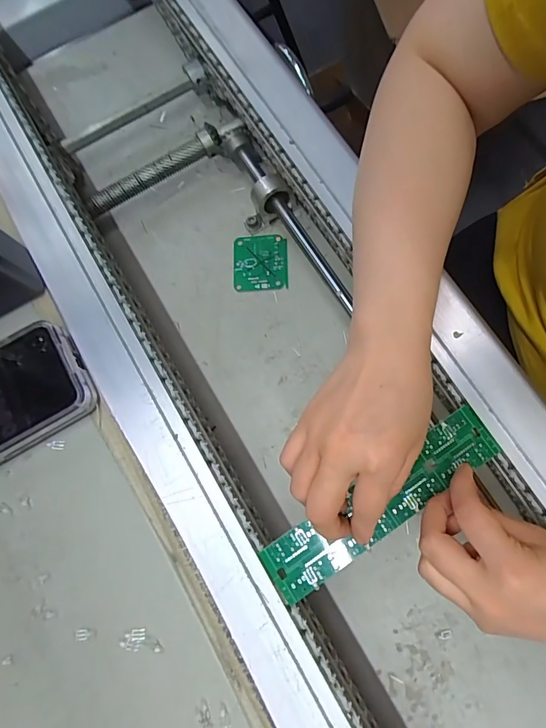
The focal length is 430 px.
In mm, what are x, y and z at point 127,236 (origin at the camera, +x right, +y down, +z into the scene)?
(-156, -143, 527)

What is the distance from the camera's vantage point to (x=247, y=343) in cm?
46.0

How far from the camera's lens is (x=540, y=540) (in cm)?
23.5

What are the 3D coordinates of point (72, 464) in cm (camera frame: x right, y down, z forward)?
(-13.8, 7.3, 33.7)

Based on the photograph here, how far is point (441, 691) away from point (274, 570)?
20.1 centimetres

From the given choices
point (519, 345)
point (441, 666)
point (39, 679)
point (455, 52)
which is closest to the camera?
point (455, 52)

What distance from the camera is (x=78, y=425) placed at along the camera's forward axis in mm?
344

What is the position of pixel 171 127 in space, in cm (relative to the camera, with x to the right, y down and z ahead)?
(-11.3, -28.5, 55.7)

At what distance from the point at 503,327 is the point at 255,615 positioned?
0.370m

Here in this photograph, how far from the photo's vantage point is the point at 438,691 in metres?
0.340

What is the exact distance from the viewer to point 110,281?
38.6 centimetres

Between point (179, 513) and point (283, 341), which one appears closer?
point (179, 513)

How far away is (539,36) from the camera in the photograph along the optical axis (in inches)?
8.70

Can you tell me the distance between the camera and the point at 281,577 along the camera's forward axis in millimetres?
297

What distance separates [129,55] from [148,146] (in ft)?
0.410

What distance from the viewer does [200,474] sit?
324 millimetres

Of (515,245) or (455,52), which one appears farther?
(515,245)

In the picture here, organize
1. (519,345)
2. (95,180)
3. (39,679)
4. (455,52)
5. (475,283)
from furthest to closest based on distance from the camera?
(95,180)
(475,283)
(519,345)
(39,679)
(455,52)

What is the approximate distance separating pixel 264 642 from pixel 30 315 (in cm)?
30.1

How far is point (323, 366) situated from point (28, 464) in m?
0.255

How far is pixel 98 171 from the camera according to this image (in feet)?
1.806

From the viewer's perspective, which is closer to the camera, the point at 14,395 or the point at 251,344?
the point at 14,395

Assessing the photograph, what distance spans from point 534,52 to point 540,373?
276 millimetres
